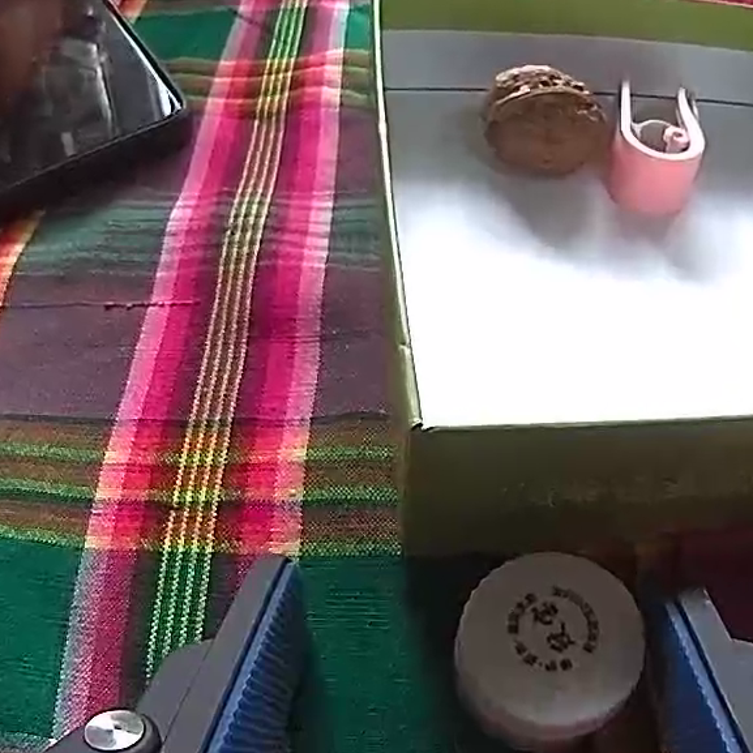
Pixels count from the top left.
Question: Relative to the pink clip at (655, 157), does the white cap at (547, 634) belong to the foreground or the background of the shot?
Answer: the foreground

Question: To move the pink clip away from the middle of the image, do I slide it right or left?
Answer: right

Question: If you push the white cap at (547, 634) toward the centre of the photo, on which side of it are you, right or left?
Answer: right

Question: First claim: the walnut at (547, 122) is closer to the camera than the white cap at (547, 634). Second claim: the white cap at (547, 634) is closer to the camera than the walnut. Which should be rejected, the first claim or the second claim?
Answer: the first claim

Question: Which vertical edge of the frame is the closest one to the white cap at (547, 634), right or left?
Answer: right

